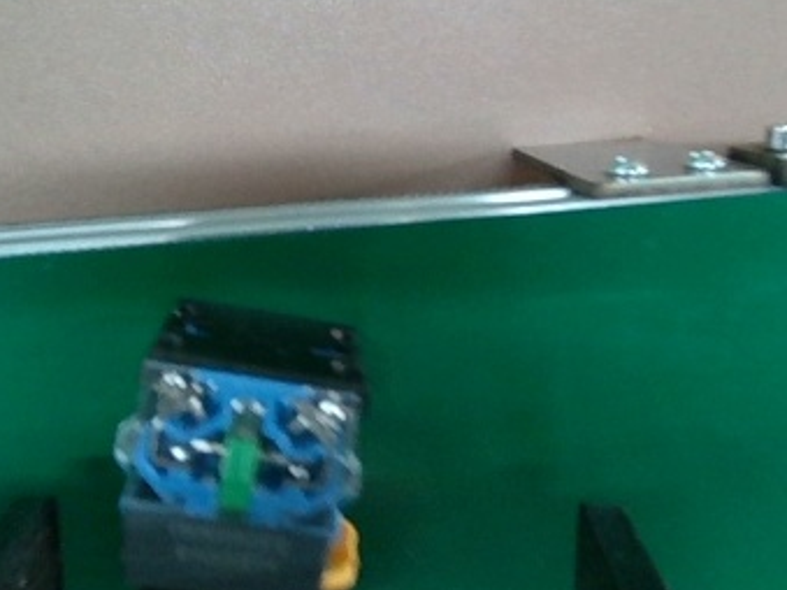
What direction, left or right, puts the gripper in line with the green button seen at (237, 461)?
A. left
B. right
A. left
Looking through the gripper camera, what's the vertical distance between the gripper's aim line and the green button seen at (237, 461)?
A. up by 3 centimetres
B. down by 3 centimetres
A. up by 3 centimetres
